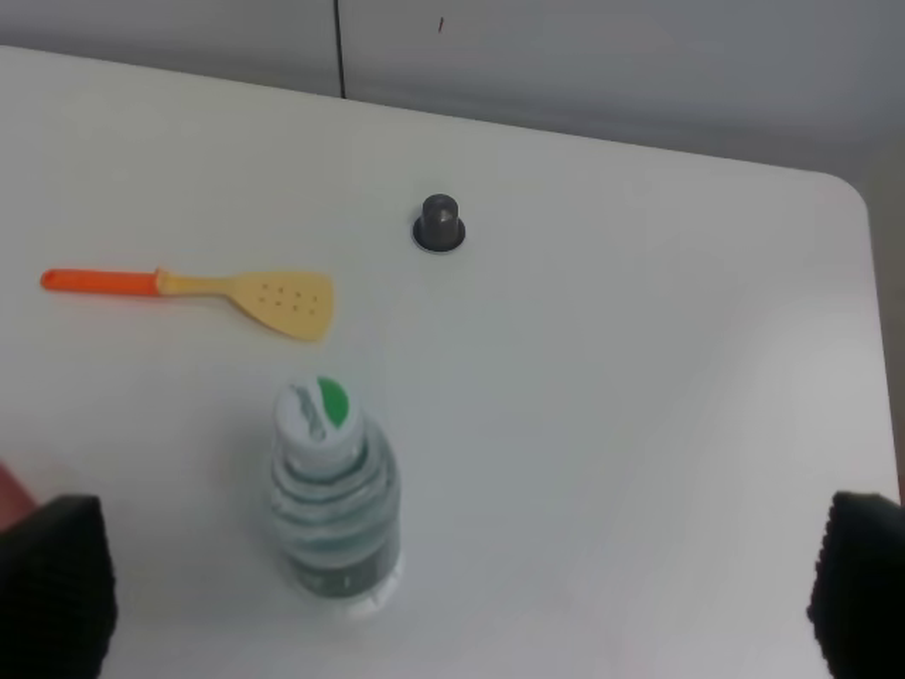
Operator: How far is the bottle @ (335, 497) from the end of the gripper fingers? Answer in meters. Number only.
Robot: 0.223
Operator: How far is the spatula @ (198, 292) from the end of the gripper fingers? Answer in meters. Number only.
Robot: 0.441
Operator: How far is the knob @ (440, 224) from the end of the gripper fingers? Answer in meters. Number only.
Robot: 0.443
